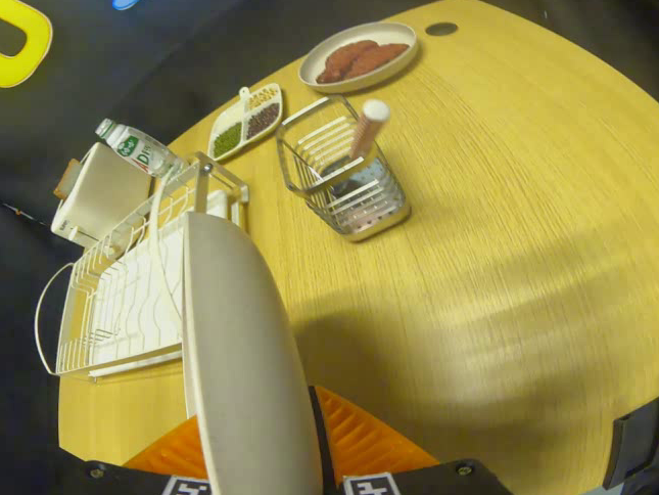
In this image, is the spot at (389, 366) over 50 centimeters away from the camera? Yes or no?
No.

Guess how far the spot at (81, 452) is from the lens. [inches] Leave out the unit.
16.3

